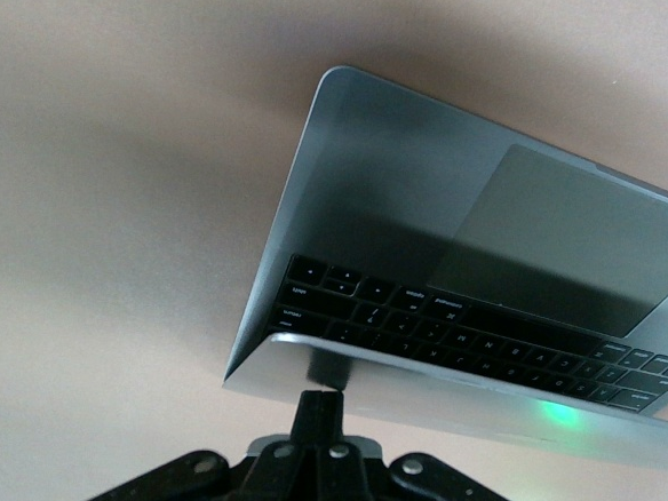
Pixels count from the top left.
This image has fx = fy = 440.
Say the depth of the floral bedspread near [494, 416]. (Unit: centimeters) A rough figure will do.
not in frame

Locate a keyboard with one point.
[436, 325]

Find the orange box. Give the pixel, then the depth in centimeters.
no orange box in view

